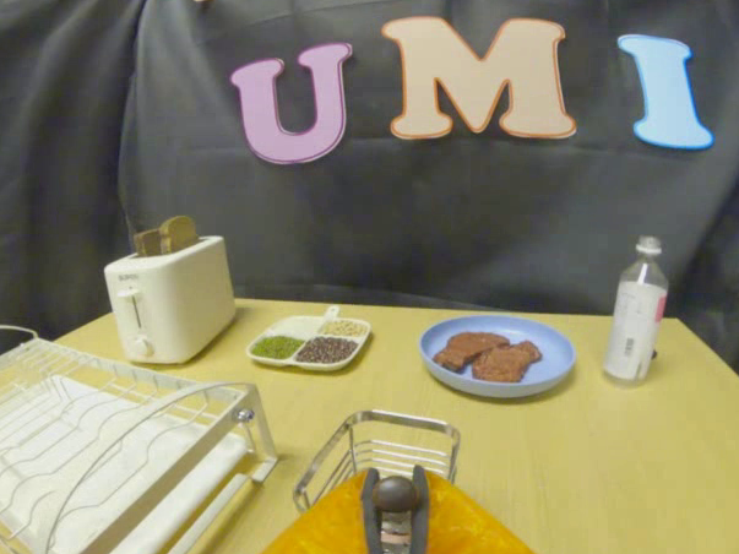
Prompt: Does the gap between the lens and the spot at <163, 358> exceed 30 cm? Write 1 for yes and 0 for no.
Response: 1

Prompt: Can you tell how far the spot at <655, 538> is from the camera? Roughly is fine.
Response: 18 cm.

Prompt: The spot at <232, 231> is how far from the camera? Roughly is fine.
Response: 94 cm.

Prompt: Tell me the distance from the camera to the spot at <177, 411>. Roughly is fine.
Response: 40 cm.

Prompt: depth of the spot at <390, 273>
Roughly is fine.
Response: 86 cm.

